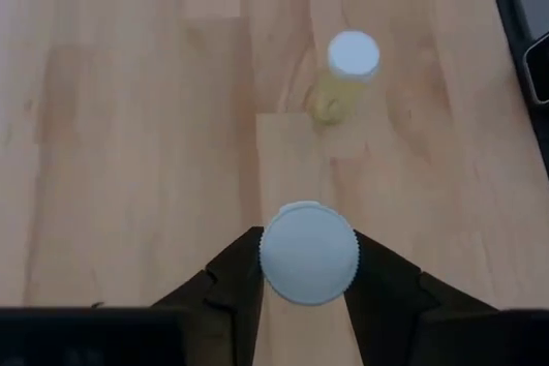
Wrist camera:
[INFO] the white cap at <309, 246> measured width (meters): 0.025
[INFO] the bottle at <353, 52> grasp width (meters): 0.022
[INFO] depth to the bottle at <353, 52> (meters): 0.169
